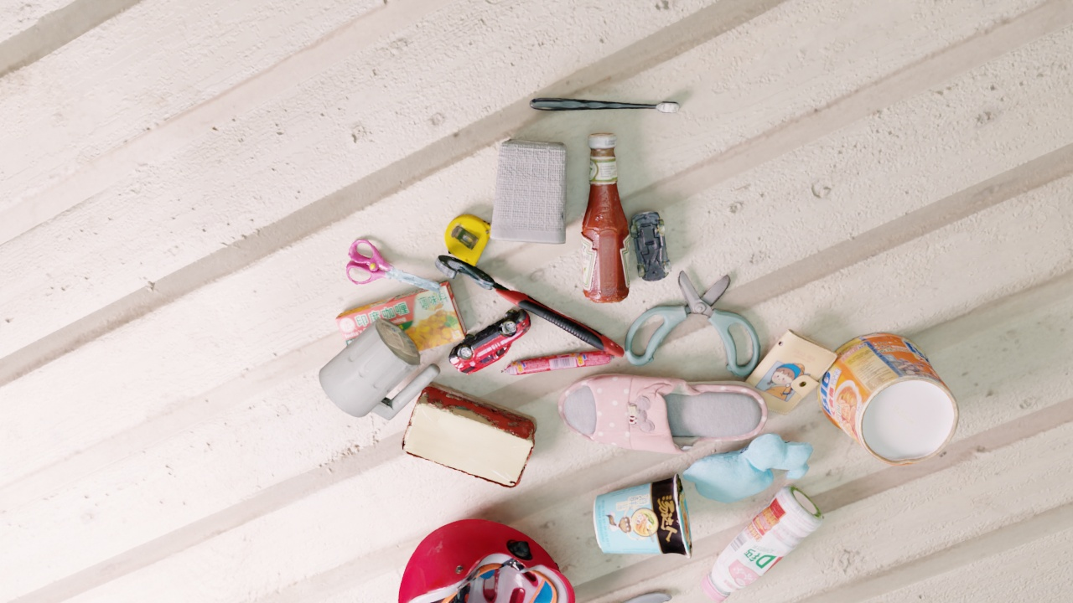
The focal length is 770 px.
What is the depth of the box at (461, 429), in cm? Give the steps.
Opposite edges: (411, 415), (530, 456)
Actual size across the view ≈ 16.9 cm
Size in the image = sqrt((530 - 411)^2 + (456 - 415)^2) = 126 px
Distance from the camera = focal length * actual size / size in the image = 770 * 16.9 / 126 = 103.3 cm
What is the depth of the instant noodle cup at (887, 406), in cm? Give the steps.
Opposite edges: (836, 351), (949, 440)
Actual size across the view ≈ 18.4 cm
Size in the image = sqrt((949 - 836)^2 + (440 - 351)^2) = 144 px
Distance from the camera = focal length * actual size / size in the image = 770 * 18.4 / 144 = 98.4 cm
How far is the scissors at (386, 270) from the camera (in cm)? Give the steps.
Opposite edges: (353, 241), (437, 292)
Actual size across the view ≈ 12.6 cm
Size in the image = sqrt((437 - 353)^2 + (292 - 241)^2) = 98 px
Distance from the camera = focal length * actual size / size in the image = 770 * 12.6 / 98 = 99.0 cm
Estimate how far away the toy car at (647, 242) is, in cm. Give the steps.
Opposite edges: (644, 211), (654, 281)
Actual size across the view ≈ 8.8 cm
Size in the image = sqrt((654 - 644)^2 + (281 - 211)^2) = 71 px
Distance from the camera = focal length * actual size / size in the image = 770 * 8.8 / 71 = 95.4 cm
